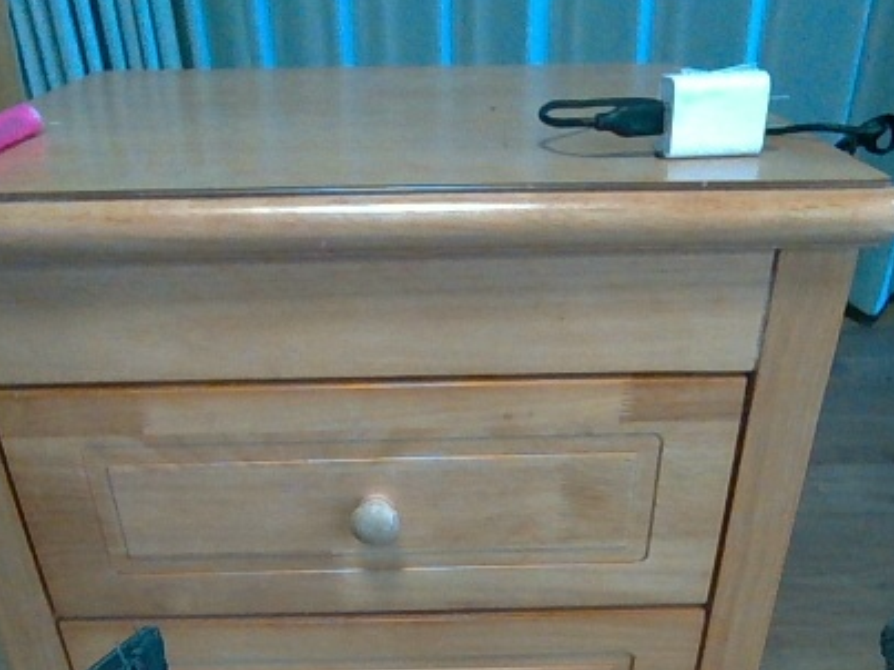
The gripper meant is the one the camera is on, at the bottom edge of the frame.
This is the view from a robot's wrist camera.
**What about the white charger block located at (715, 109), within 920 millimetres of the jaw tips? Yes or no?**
Yes

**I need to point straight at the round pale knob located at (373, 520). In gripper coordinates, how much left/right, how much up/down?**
44 millimetres to the left / 186 millimetres down

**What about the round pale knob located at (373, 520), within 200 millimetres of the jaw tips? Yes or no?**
No

